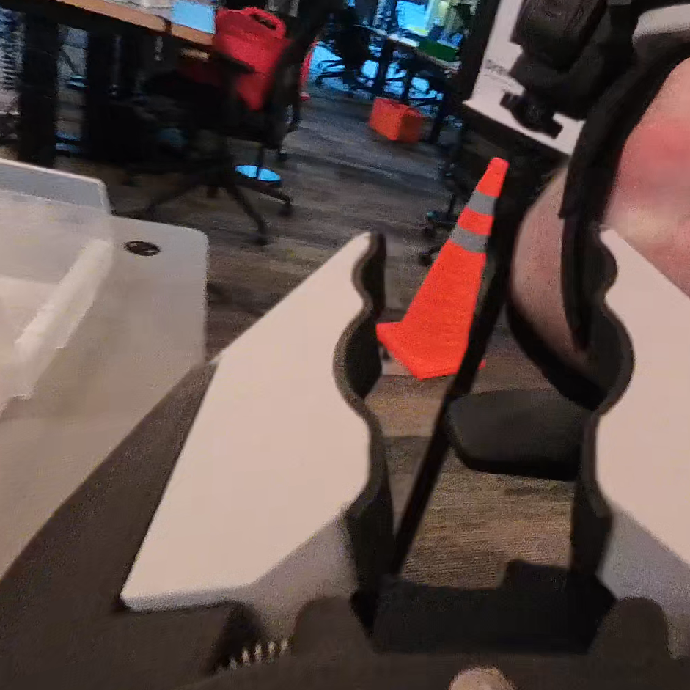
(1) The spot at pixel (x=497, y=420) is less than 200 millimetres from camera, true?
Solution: no
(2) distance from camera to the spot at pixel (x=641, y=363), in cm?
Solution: 8.3 centimetres
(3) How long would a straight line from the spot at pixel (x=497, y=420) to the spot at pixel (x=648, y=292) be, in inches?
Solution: 15.2 inches
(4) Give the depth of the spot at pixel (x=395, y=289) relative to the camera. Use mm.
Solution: 2440 millimetres
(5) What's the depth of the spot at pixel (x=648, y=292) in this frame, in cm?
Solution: 9.7 centimetres
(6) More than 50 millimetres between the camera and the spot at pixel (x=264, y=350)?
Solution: yes
